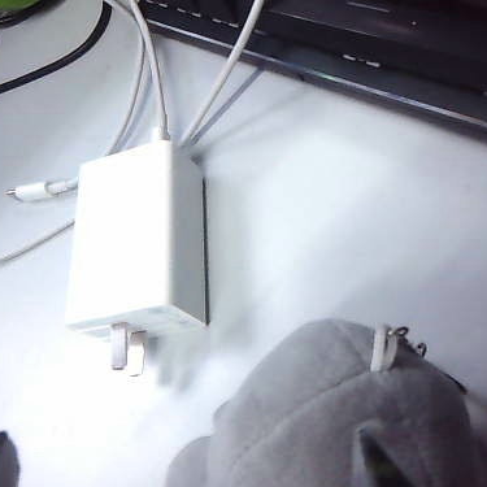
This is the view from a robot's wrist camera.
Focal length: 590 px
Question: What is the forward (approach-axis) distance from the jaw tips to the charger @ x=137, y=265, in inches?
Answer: 4.0 in

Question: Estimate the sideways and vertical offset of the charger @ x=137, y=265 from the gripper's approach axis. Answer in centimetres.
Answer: left: 2.9 cm, down: 4.4 cm

